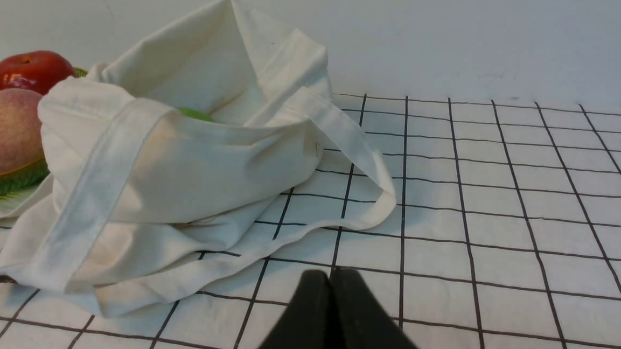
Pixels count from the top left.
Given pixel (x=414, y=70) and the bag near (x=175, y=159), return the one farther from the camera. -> pixel (x=414, y=70)
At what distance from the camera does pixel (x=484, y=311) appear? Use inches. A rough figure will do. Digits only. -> 13
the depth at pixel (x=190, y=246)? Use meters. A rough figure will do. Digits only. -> 0.35
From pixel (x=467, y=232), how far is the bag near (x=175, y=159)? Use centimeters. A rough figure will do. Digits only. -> 23
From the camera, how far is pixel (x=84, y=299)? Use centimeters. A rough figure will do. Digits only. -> 29
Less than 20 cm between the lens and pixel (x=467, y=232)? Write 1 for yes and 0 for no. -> 0
